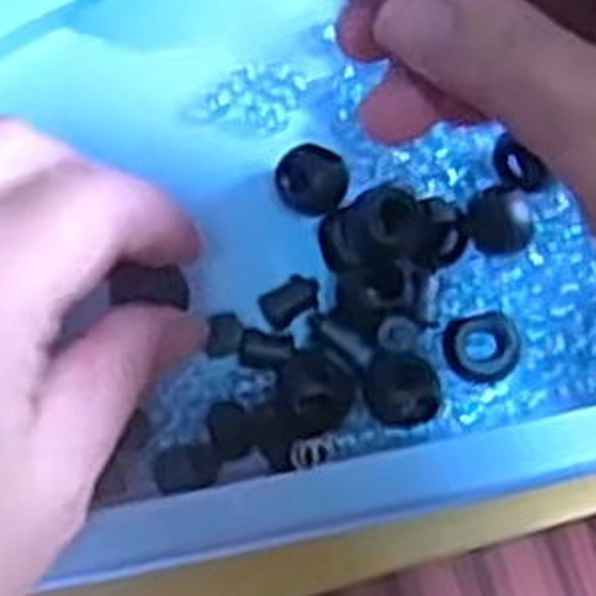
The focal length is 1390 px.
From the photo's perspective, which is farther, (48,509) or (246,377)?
(246,377)

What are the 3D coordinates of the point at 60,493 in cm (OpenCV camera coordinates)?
(-4.5, 3.7, 26.4)

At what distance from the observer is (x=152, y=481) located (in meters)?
0.326

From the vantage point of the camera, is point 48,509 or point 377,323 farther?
point 377,323

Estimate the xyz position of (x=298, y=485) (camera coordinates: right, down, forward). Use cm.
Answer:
(0.0, 4.5, 34.1)

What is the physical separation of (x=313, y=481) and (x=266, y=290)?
0.155ft

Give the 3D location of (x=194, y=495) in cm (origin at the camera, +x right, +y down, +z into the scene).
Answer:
(-2.4, 4.6, 32.9)

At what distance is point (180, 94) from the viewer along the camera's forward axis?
0.358 metres

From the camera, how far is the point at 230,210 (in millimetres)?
352

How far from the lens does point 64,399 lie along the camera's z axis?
275 millimetres

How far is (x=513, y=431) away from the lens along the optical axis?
1.142 ft

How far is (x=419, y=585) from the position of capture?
411mm

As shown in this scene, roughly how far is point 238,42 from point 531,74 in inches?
4.76

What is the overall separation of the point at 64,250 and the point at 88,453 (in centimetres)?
4.2

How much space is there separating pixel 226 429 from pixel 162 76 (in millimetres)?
94

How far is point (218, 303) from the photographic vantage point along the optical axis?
0.346 metres

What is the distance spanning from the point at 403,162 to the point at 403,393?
0.061 metres

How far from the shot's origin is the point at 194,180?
35.4cm

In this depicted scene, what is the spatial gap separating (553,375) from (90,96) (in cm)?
13.5

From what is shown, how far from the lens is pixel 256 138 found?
357 mm
